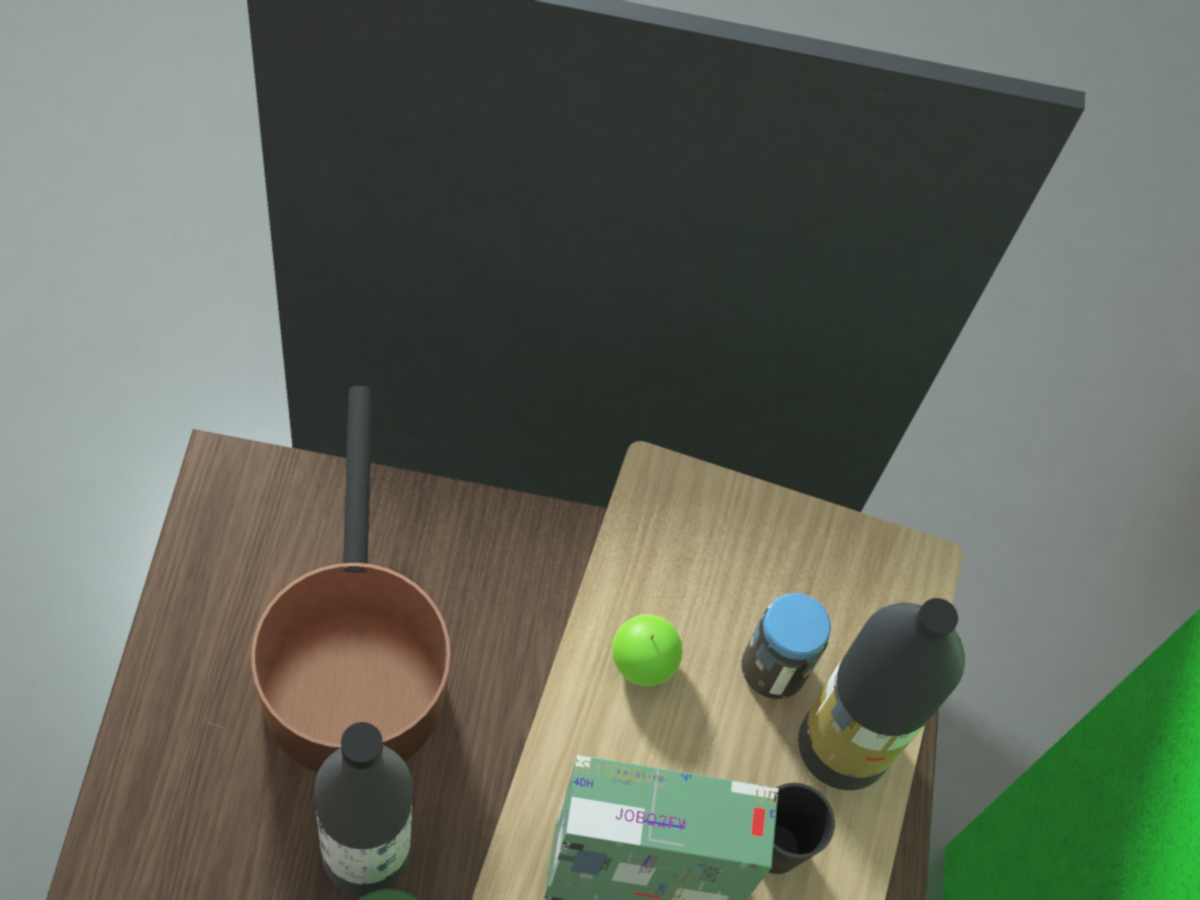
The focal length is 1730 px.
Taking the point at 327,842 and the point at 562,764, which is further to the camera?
the point at 562,764

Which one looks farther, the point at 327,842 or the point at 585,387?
the point at 585,387

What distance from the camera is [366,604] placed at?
1.602 meters

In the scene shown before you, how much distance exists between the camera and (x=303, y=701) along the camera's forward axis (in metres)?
1.563

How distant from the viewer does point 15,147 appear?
2863 mm

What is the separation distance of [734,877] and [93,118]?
2.022 m

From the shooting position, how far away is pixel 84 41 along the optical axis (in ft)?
9.779

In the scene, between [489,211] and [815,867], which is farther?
[489,211]

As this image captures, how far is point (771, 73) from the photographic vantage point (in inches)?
62.44

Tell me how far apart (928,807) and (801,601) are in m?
0.232

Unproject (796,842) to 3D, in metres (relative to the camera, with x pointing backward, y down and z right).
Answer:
(-1.550, 0.351, 0.176)

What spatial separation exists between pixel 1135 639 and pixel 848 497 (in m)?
0.678

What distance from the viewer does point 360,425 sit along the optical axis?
5.155 feet

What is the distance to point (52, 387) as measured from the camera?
266.4cm

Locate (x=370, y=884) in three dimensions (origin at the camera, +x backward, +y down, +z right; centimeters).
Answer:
(-146.2, 36.7, -19.4)

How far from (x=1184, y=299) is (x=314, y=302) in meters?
1.634

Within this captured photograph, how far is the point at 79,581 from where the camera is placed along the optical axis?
252.2cm
